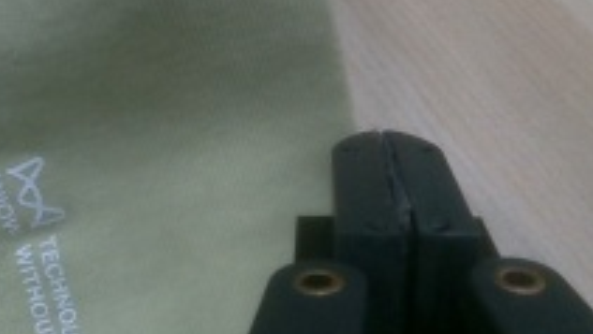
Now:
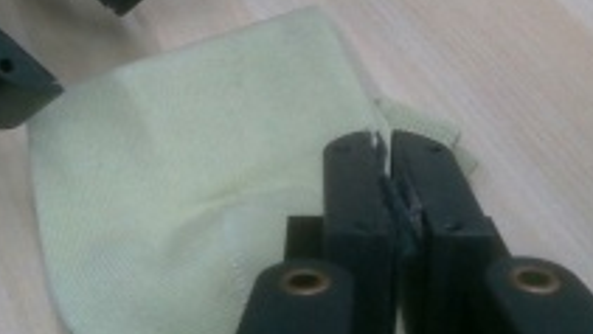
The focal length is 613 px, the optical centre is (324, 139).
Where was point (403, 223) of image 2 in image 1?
on the gripper
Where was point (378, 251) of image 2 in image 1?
on the gripper
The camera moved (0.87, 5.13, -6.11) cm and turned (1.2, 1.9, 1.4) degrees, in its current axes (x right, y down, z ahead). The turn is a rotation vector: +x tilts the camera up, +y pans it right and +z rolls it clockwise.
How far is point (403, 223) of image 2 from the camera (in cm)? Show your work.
Same point in image 1: it moves with the camera, so can't triangulate
Depth by eye ≈ 7.7 cm
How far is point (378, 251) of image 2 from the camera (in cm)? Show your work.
Same point in image 1: it moves with the camera, so can't triangulate
Depth by eye ≈ 7.0 cm
